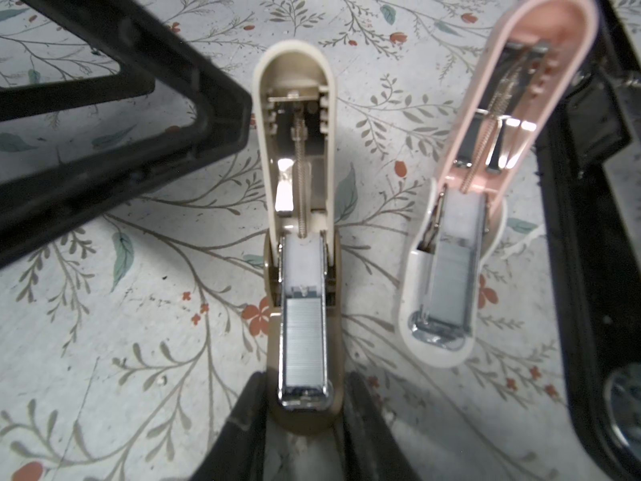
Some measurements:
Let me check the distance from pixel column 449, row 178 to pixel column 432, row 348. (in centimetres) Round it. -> The straight-line distance between pixel column 449, row 178 and pixel column 432, row 348 is 6 centimetres.
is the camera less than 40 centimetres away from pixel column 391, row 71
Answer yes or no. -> yes
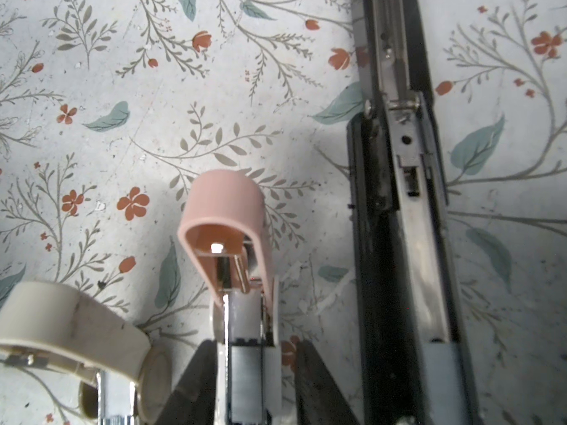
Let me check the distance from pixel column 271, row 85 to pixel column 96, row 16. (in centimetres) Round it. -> The straight-line distance between pixel column 271, row 85 and pixel column 96, row 16 is 12 centimetres.
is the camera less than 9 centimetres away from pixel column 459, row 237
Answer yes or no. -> no
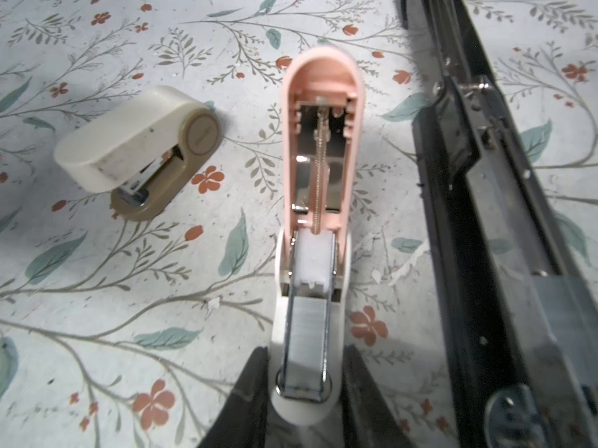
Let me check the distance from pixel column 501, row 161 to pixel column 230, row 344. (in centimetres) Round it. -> The straight-line distance between pixel column 501, row 161 and pixel column 230, row 344 is 12 centimetres.
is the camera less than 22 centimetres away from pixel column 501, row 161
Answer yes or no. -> yes
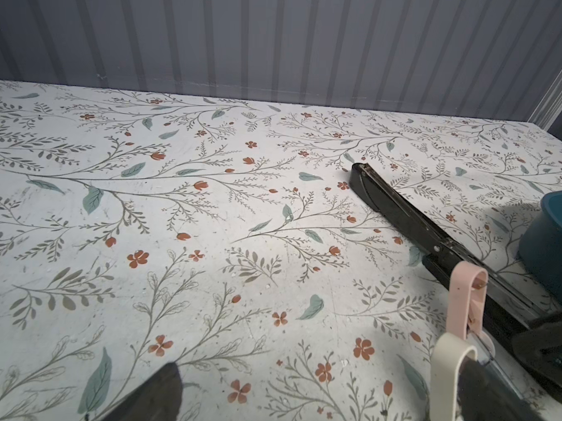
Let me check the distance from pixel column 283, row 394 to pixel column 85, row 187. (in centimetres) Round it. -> The straight-line distance between pixel column 283, row 394 and pixel column 85, row 187 is 27 centimetres.
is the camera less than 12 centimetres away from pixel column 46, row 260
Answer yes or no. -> no
